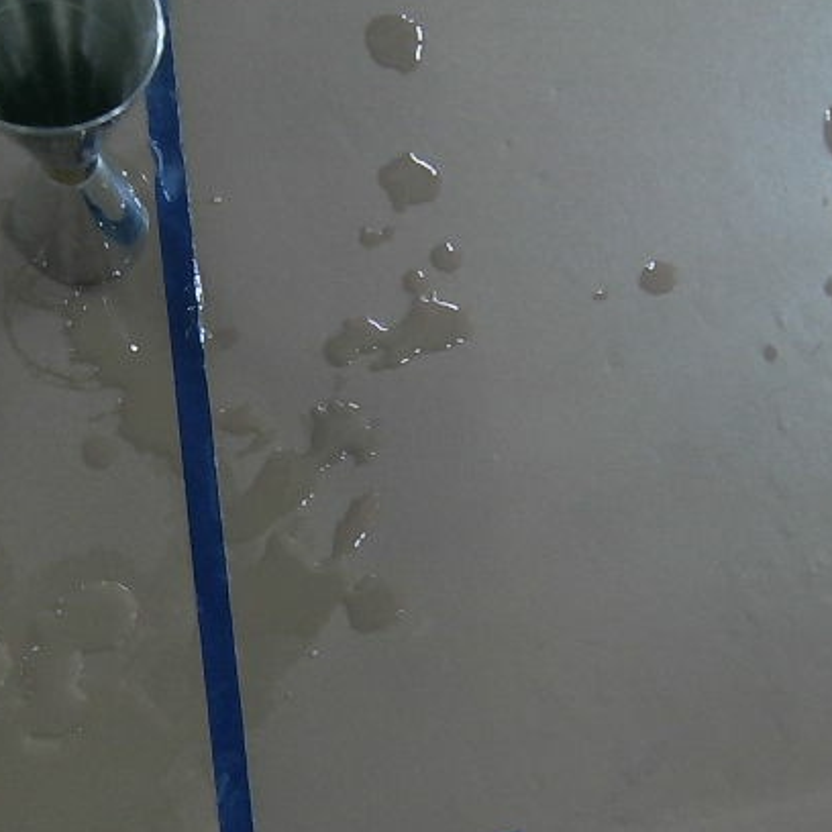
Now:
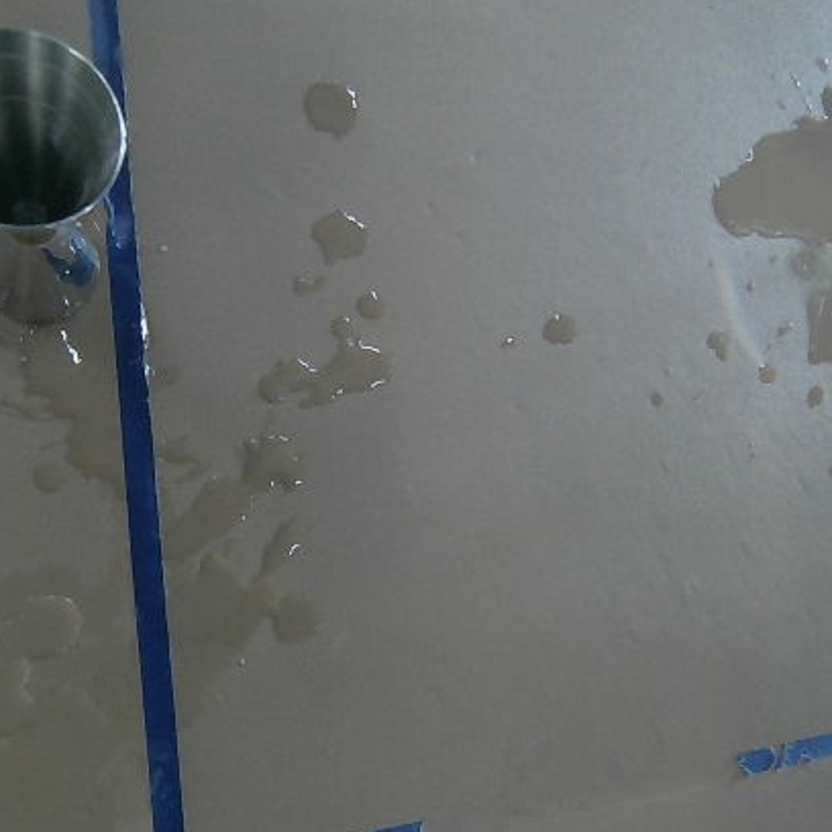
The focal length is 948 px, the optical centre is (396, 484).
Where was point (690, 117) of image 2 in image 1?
[794, 40]
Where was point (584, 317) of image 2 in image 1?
[684, 264]
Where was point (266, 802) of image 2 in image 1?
[345, 811]
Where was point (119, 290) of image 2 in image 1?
[169, 246]
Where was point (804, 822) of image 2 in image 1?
out of view
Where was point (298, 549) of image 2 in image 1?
[374, 528]
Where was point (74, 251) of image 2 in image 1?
[122, 207]
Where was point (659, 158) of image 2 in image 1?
[762, 86]
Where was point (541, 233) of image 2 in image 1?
[633, 172]
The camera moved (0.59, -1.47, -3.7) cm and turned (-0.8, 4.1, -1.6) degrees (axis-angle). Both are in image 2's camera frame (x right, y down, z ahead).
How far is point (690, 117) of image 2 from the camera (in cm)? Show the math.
In image 1: (794, 40)
Lens distortion: small
With the camera's turn undone = (794, 40) rotated by (0.8, -4.1, 1.6) degrees = (731, 46)
Parallax in y = 46 - 117 = -71 px
Pixels from centre = 46 - 484 = -438 px
Depth = (focal length * move down - pixels from centre * move ahead) / parallax = (948 * (-1.47) - (-438) * (-3.7)) / (-71) = (-1393.56 - 1620.6) / (-71) = -3014.16 / (-71) = 42.5 cm
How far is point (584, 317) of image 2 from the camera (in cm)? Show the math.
In image 1: (684, 264)
Lens distortion: small
With the camera's turn undone = (684, 264) rotated by (0.8, -4.1, 1.6) degrees = (618, 261)
Parallax in y = 261 - 317 = -56 px
Pixels from centre = 261 - 484 = -223 px
Depth = (focal length * move down - pixels from centre * move ahead) / parallax = (948 * (-1.47) - (-223) * (-3.7)) / (-56) = (-1393.56 - 825.1) / (-56) = -2218.66 / (-56) = 39.6 cm
